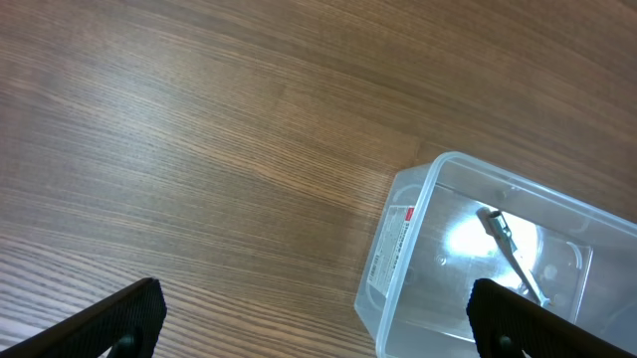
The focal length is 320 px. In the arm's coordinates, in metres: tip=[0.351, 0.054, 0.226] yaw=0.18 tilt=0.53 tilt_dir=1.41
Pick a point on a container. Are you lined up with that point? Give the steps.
Container: pixel (434, 252)
Going straight down, the gripper lands at: (272, 222)
Error right in the picture ≈ 0.184 m
Error up in the picture ≈ -0.035 m
Picture right, in the arm's axes = (cos(yaw), sin(yaw)) = (cos(0.18), sin(0.18)) = (0.984, 0.179)
Picture up, in the arm's axes = (-sin(yaw), cos(yaw)) = (-0.179, 0.984)
Move = error right * picture right + error up * picture up = 0.184 * (0.984, 0.179) + (-0.035) * (-0.179, 0.984) = (0.187, -0.002) m
New position = tip + move = (0.351, 0.054) + (0.187, -0.002) = (0.538, 0.052) m
Distance to move = sqrt(0.187^2 + (-0.002)^2) = 0.187 m
Lined up (within 0.02 m)? 0.187 >= 0.02, so no
